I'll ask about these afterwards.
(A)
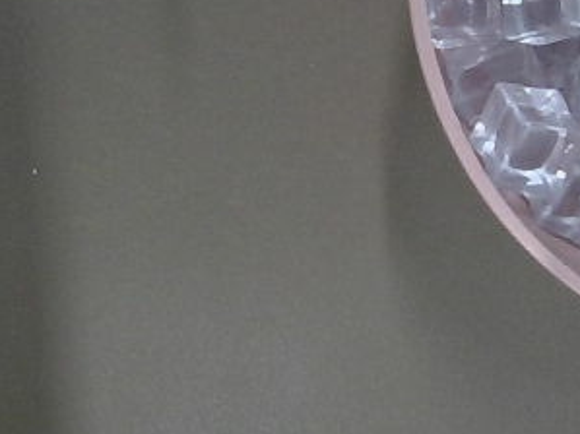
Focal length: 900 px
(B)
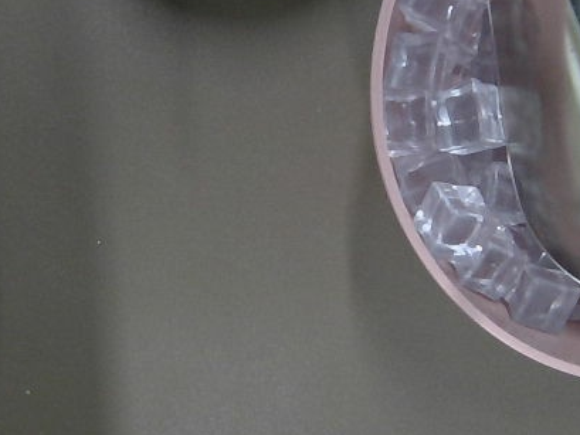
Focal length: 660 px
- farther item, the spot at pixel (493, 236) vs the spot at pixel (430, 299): spot at pixel (430, 299)
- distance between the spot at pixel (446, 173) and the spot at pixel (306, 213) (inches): 3.1
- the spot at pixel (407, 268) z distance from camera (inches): 12.3
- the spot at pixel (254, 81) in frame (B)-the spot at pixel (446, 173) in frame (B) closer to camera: spot at pixel (446, 173) in frame (B)
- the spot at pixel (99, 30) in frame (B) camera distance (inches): 11.6
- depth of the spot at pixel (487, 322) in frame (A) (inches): 12.3
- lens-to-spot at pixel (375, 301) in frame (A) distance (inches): 12.2
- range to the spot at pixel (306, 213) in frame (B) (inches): 12.1
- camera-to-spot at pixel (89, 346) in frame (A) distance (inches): 12.1
